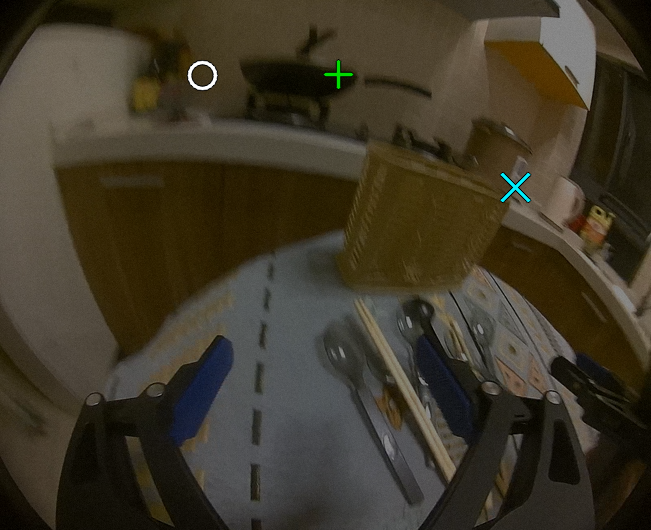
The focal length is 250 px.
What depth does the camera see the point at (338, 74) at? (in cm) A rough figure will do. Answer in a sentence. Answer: The point at (338, 74) sits 44 cm from the camera.
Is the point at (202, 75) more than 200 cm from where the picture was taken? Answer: No
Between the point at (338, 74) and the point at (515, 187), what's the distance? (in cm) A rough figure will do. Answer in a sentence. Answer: The distance of the point at (338, 74) from the point at (515, 187) is about 75 cm.
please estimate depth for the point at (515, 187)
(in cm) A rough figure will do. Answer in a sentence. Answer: The z-distance from the camera to the point at (515, 187) is 71 cm.
